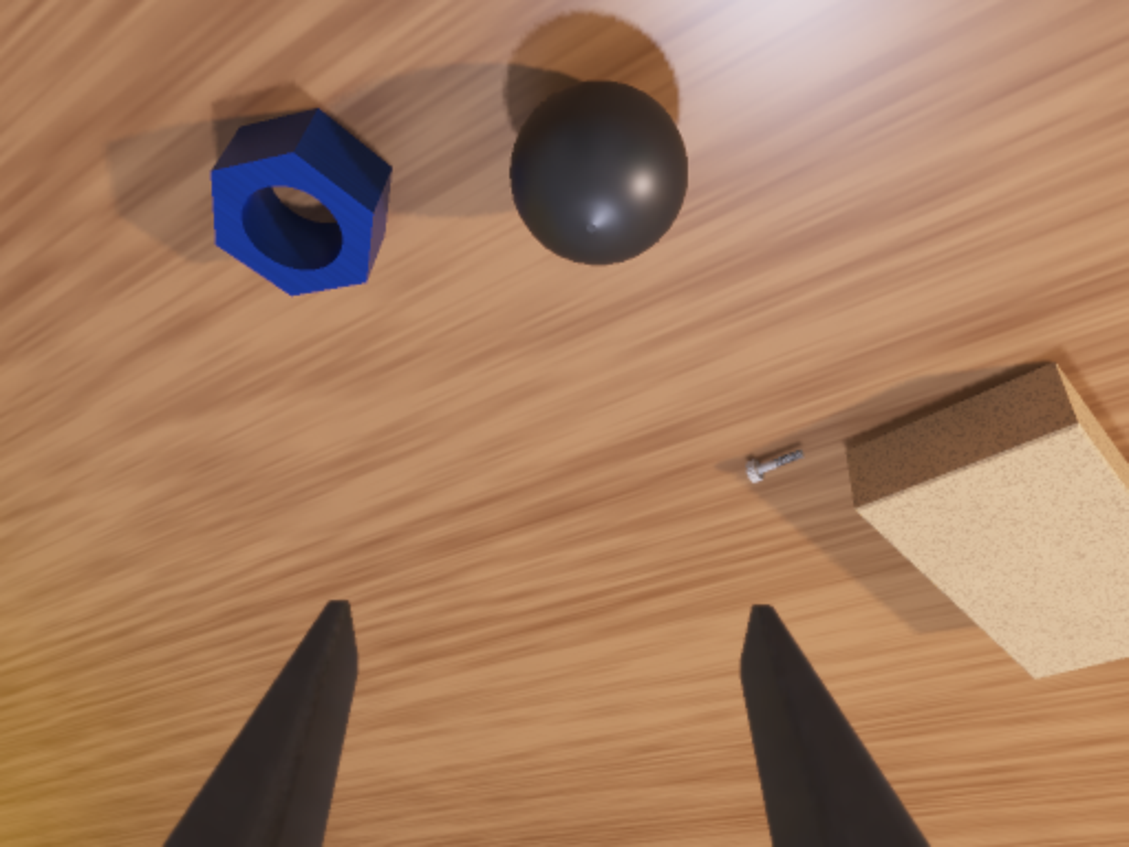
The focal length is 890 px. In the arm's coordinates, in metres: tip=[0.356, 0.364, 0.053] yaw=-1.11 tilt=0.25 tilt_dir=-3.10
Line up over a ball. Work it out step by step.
Ball: at (598, 173)
Going straight down, the gripper lands at: (603, 203)
Error right in the image ≈ -0.001 m
Error up in the image ≈ 0.006 m
Image right, in the arm's axes = (cos(yaw), sin(yaw)) = (cos(-1.11), sin(-1.11)) = (0.445, -0.896)
Image up, in the arm's axes = (-sin(yaw), cos(yaw)) = (0.896, 0.445)
Move = error right * image right + error up * image up = -0.001 * (0.445, -0.896) + 0.006 * (0.896, 0.445) = (0.005, 0.004) m
Target = tip + move = (0.356, 0.364) + (0.005, 0.004) = (0.361, 0.368) m
Distance to move = sqrt(0.005^2 + 0.004^2) = 0.006 m
Lined up before moving (within 0.02 m)? 0.006 < 0.02, so yes
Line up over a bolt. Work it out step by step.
Bolt: at (772, 464)
Going straight down, the gripper lands at: (603, 203)
Error right in the image ≈ 0.060 m
Error up in the image ≈ -0.117 m
Image right, in the arm's axes = (cos(yaw), sin(yaw)) = (cos(-1.11), sin(-1.11)) = (0.445, -0.896)
Image up, in the arm's axes = (-sin(yaw), cos(yaw)) = (0.896, 0.445)
Move = error right * image right + error up * image up = 0.060 * (0.445, -0.896) + (-0.117) * (0.896, 0.445) = (-0.078, -0.106) m
Target = tip + move = (0.356, 0.364) + (-0.078, -0.106) = (0.278, 0.258) m
Distance to move = sqrt((-0.078)^2 + (-0.106)^2) = 0.132 m
Lined up before moving (within 0.02 m)? 0.132 >= 0.02, so no
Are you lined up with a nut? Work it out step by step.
Nut: at (285, 232)
Going straight down, the gripper lands at: (603, 203)
Error right in the image ≈ -0.083 m
Error up in the image ≈ -0.037 m
Image right, in the arm's axes = (cos(yaw), sin(yaw)) = (cos(-1.11), sin(-1.11)) = (0.445, -0.896)
Image up, in the arm's axes = (-sin(yaw), cos(yaw)) = (0.896, 0.445)
Move = error right * image right + error up * image up = -0.083 * (0.445, -0.896) + (-0.037) * (0.896, 0.445) = (-0.070, 0.058) m
Target = tip + move = (0.356, 0.364) + (-0.070, 0.058) = (0.286, 0.422) m
Distance to move = sqrt((-0.070)^2 + 0.058^2) = 0.091 m
Lined up (within 0.02 m)? 0.091 >= 0.02, so no
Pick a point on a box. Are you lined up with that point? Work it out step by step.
Box: at (1013, 517)
Going straight down, the gripper lands at: (603, 203)
Error right in the image ≈ 0.129 m
Error up in the image ≈ -0.107 m
Image right, in the arm's axes = (cos(yaw), sin(yaw)) = (cos(-1.11), sin(-1.11)) = (0.445, -0.896)
Image up, in the arm's axes = (-sin(yaw), cos(yaw)) = (0.896, 0.445)
Move = error right * image right + error up * image up = 0.129 * (0.445, -0.896) + (-0.107) * (0.896, 0.445) = (-0.038, -0.163) m
Target = tip + move = (0.356, 0.364) + (-0.038, -0.163) = (0.318, 0.201) m
Distance to move = sqrt((-0.038)^2 + (-0.163)^2) = 0.167 m
Lined up (within 0.02 m)? 0.167 >= 0.02, so no
